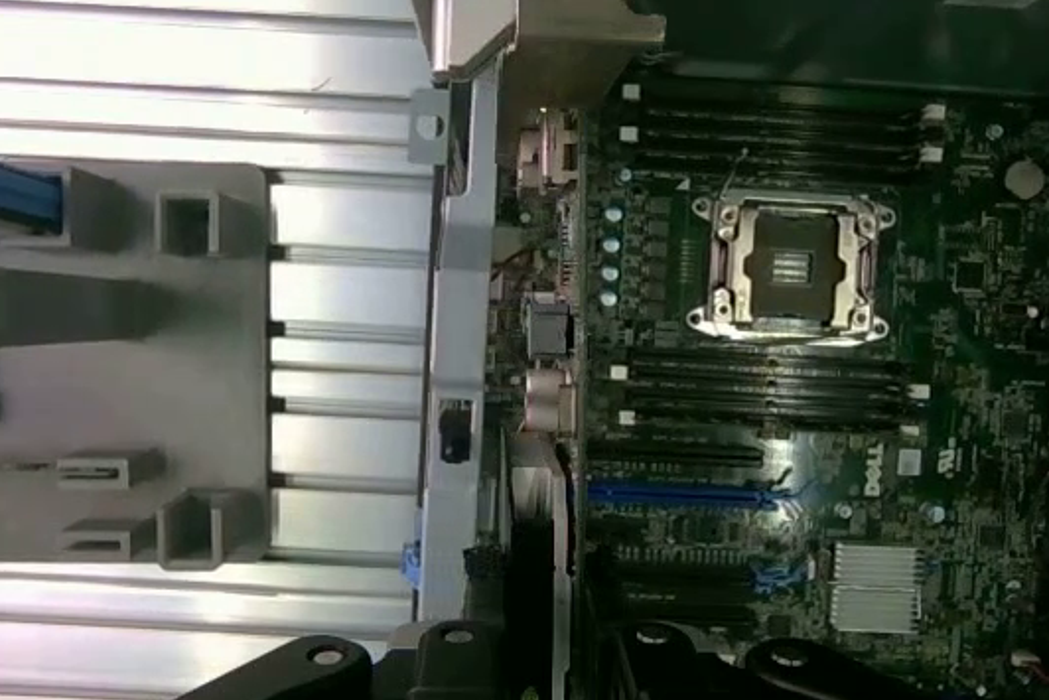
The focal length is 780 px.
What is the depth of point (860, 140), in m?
0.382
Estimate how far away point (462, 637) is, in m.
0.107
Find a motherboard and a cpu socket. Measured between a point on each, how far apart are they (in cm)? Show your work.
Motherboard: pixel (817, 330), depth ≈ 38.5 cm
Cpu socket: pixel (791, 251), depth ≈ 38.4 cm
Difference in the image plane ≈ 4.1 cm
Depth difference = 38.5 − 38.4 = 0.1 cm
Distance = √(difference in the image plane² + depth difference²) = √(4.1² + 0.1²) = 4.1 cm
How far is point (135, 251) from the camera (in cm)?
39.8
